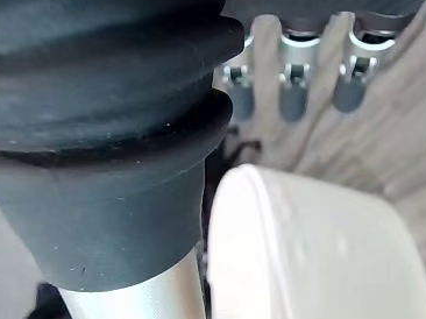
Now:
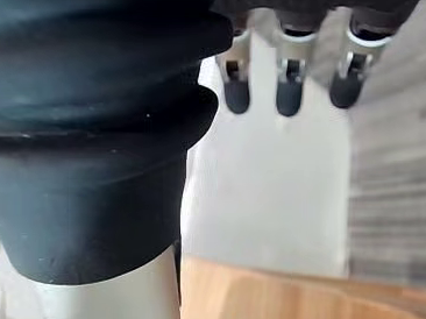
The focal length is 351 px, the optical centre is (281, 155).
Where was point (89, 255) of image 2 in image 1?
on the gripper
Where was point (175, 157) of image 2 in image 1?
on the gripper
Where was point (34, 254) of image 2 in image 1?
on the gripper
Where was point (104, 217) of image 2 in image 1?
on the gripper
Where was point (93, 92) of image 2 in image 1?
on the gripper
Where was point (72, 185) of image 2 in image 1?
on the gripper
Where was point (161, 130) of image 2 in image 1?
on the gripper
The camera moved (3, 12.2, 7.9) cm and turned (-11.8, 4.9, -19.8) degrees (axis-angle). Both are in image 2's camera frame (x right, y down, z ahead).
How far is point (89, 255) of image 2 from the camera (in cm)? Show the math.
Match in image 1: it moves with the camera, so can't triangulate
Depth by eye ≈ 5.7 cm
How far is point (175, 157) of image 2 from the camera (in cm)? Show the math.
Match in image 1: it moves with the camera, so can't triangulate
Depth by eye ≈ 5.9 cm
